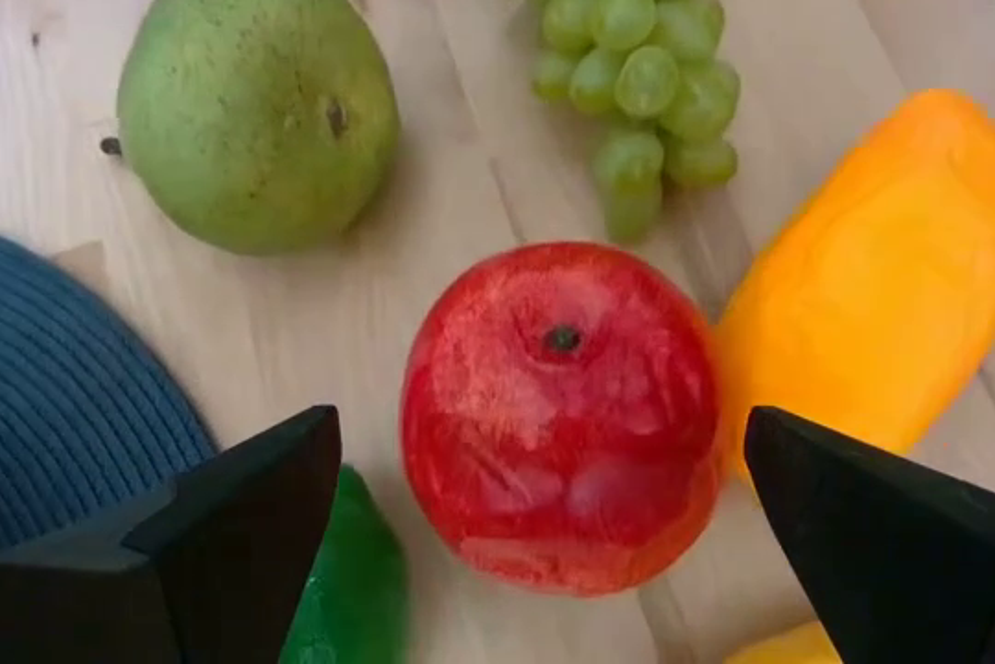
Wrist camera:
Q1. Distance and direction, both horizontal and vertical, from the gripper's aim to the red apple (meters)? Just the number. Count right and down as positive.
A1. (0.002, -0.006)

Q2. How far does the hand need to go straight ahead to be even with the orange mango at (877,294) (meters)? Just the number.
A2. 0.032

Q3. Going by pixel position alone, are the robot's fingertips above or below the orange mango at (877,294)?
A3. below

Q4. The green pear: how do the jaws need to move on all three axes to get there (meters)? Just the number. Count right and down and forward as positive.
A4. (-0.067, -0.056, 0.057)

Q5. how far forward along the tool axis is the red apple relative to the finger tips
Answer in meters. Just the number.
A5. 0.005

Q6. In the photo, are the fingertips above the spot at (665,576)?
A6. yes

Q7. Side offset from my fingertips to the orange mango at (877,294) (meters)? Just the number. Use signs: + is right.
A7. 0.077

